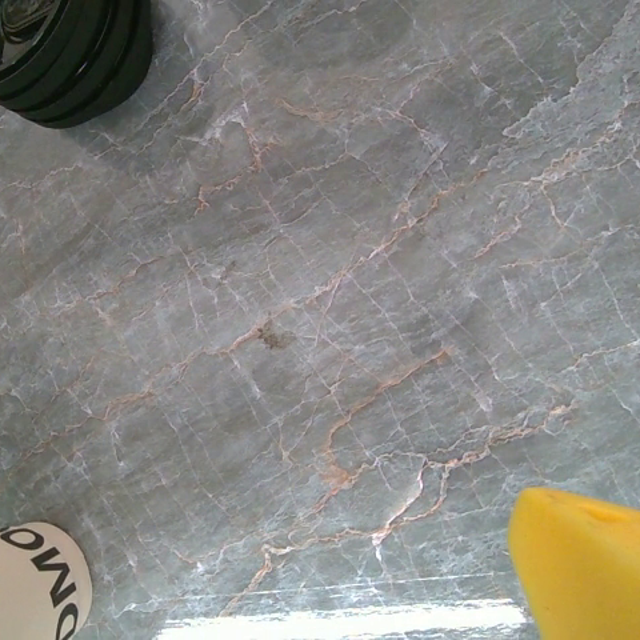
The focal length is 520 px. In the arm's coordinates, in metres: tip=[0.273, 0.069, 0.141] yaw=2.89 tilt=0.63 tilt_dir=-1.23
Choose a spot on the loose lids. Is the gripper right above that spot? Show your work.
Loose lids: at (42, 47)
Going straight down, the gripper lands at: (368, 419)
Offset right in the image: about -0.112 m
Offset up in the image: about 0.146 m
Image right, in the arm's axes = (cos(yaw), sin(yaw)) = (cos(2.89), sin(2.89)) = (-0.969, 0.249)
Image up, in the arm's axes = (-sin(yaw), cos(yaw)) = (-0.249, -0.969)
Move = offset right * image right + offset up * image up = -0.112 * (-0.969, 0.249) + 0.146 * (-0.249, -0.969) = (0.072, -0.169) m
New position = tip + move = (0.273, 0.069) + (0.072, -0.169) = (0.345, -0.100) m
Length of the move = sqrt(0.072^2 + (-0.169)^2) = 0.184 m
Lined up (within 0.02 m)? 0.184 >= 0.02, so no
